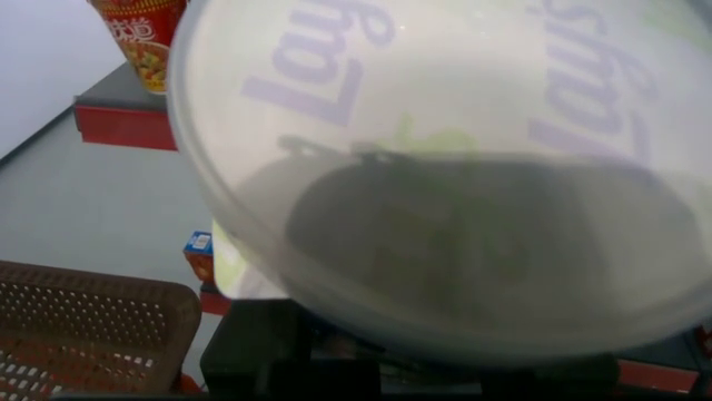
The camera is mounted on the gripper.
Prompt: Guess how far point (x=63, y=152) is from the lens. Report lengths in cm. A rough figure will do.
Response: approximately 146 cm

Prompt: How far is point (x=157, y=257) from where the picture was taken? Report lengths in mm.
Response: approximately 1170 mm

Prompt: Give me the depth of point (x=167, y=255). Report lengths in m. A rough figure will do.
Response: approximately 1.18 m

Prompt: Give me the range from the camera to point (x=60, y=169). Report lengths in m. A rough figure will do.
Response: approximately 1.40 m

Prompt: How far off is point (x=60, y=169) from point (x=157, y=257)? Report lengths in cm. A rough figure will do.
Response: approximately 63 cm

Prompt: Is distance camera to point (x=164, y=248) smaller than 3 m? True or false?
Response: true

